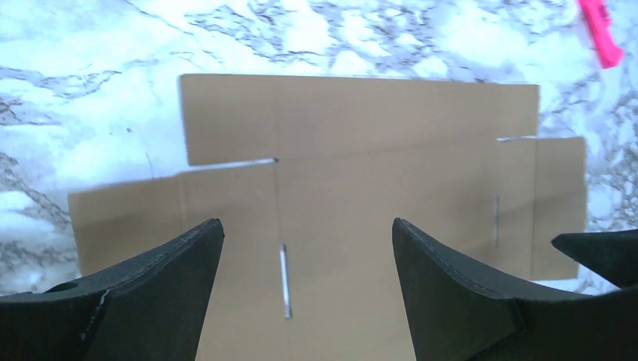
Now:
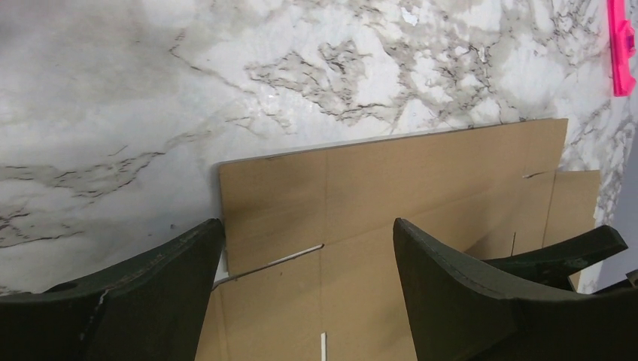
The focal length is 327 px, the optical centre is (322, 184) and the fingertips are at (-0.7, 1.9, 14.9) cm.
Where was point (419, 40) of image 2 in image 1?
[346, 2]
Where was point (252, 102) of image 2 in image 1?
[191, 41]
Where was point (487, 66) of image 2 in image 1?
[426, 28]
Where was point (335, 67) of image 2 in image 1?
[264, 19]
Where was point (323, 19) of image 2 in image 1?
out of view
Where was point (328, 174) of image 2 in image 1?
[279, 98]
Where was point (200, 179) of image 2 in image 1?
[151, 96]
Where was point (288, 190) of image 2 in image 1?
[241, 105]
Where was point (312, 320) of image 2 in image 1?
[271, 229]
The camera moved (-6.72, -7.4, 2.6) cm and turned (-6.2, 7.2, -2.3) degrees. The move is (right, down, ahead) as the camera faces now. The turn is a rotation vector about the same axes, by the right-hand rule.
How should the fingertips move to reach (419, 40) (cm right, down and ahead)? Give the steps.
Same point in image 1: (346, 2)
Lens distortion: small
With the camera's turn undone = (346, 2) rotated by (6.2, -7.2, 2.3) degrees = (314, -47)
Shift in x = 314 - 419 = -105 px
Pixels from centre = 314 - 322 = -8 px
Depth = (focal length * move right - pixels from centre * move ahead) / shift = (327 * (-6.72) - (-8) * 2.6) / (-105) = (-2197.44 - (-20.8)) / (-105) = -2176.64 / (-105) = 20.7 cm
Right of the camera = (x - centre x) * depth / focal length = (419 - 322) * 20.7 / 327 = 6.1 cm
Down from the camera = (y - centre y) * depth / focal length = (40 - 184) * 20.7 / 327 = -9.1 cm
From the fingertips = (right, down, depth) - fingertips = (6.1, -9.1, 20.7) - (-0.7, 1.9, 14.9) = (6.8, -11.0, 5.8) cm
Between the fingers? no
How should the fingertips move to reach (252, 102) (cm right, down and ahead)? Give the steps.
Same point in image 1: (191, 41)
Lens distortion: small
With the camera's turn undone = (191, 41) rotated by (6.2, -7.2, 2.3) degrees = (138, -21)
Shift in y = -21 - 102 = -123 px
Pixels from centre = -21 - 184 = -205 px
Depth = (focal length * move down - pixels from centre * move ahead) / shift = (327 * (-7.4) - (-205) * 2.6) / (-123) = (-2419.8 - (-533)) / (-123) = -1886.8 / (-123) = 15.3 cm
Right of the camera = (x - centre x) * depth / focal length = (252 - 322) * 15.3 / 327 = -3.3 cm
Down from the camera = (y - centre y) * depth / focal length = (102 - 184) * 15.3 / 327 = -3.8 cm
From the fingertips = (right, down, depth) - fingertips = (-3.3, -3.8, 15.3) - (-0.7, 1.9, 14.9) = (-2.6, -5.7, 0.4) cm
Between the fingers? no
